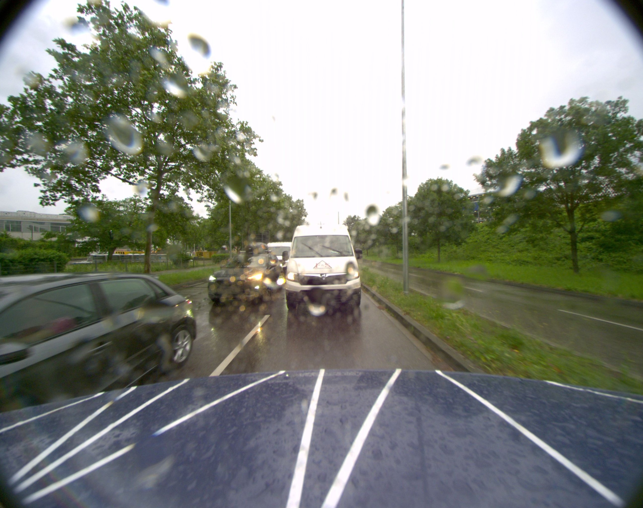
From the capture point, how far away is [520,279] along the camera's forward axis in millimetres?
12049

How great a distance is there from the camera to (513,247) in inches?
927

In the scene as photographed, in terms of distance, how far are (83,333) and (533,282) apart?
49.7ft

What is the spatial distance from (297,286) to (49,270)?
765 inches

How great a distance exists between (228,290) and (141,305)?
3.94 meters

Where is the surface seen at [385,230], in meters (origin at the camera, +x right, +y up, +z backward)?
(11.38, 4.66, -40.75)

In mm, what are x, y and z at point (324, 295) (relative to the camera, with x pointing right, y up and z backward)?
(38, -919, -5286)

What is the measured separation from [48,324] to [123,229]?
31.4 meters

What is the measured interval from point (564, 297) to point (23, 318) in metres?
14.0

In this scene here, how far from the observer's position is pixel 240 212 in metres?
25.6

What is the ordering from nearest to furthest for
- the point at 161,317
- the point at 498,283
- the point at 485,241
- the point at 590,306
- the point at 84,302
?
the point at 84,302, the point at 161,317, the point at 590,306, the point at 498,283, the point at 485,241

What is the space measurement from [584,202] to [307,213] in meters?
43.7

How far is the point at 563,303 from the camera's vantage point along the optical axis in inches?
365

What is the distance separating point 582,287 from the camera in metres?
9.05

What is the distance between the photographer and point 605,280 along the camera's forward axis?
10.1m

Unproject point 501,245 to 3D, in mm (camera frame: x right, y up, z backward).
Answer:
(20263, 1273, -25556)

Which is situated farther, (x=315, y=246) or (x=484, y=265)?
(x=484, y=265)

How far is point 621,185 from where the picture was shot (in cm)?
935

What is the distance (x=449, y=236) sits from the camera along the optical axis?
24.8m

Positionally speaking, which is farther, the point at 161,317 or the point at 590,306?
the point at 590,306

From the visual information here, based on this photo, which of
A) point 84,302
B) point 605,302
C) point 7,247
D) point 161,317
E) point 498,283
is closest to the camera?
point 84,302

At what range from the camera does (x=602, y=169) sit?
31.2 ft

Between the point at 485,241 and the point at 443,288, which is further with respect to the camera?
the point at 485,241
